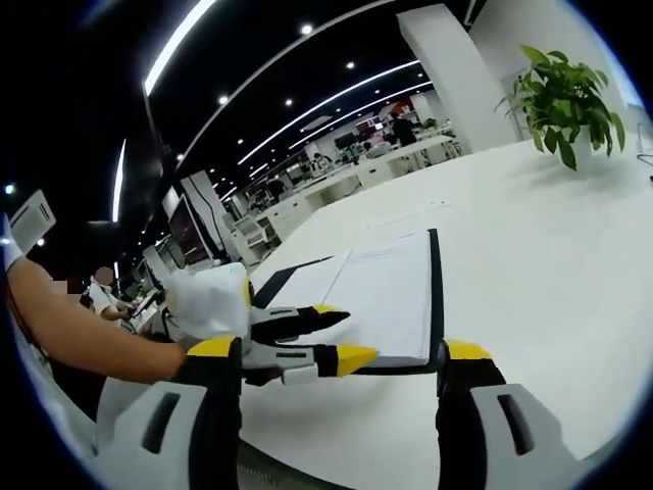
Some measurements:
### Need depth of the tape measure near column 292, row 169 from the camera. I need it in cm. Round it. Number only. Don't guess: give missing if it isn't shown.
missing

### Where in the image can you see the folder? Don't guess: give missing if it isn't shown.
column 393, row 287

